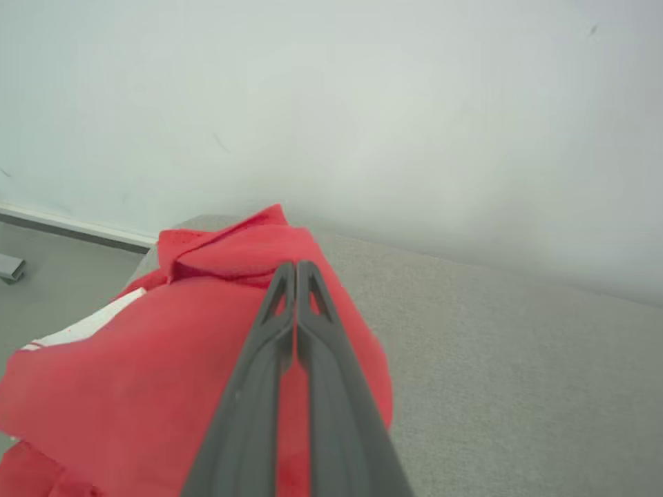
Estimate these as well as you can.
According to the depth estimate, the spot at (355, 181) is 19.8 inches from the camera.
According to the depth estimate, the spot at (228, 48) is 14.8 inches from the camera.
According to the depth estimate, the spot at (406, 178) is 19.6 inches from the camera.
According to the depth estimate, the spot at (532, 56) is 15.3 inches from the camera.
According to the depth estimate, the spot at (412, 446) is 11.8 inches from the camera.
